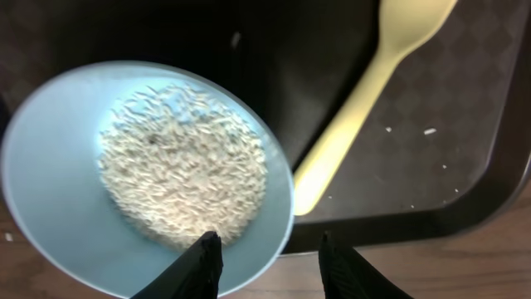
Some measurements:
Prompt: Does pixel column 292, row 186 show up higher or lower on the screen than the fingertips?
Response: Higher.

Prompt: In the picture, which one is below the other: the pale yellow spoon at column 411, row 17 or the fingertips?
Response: The fingertips.

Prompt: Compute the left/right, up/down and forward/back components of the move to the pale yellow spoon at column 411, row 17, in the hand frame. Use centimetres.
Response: Right by 6.6 cm; up by 7.3 cm; forward by 6.4 cm.

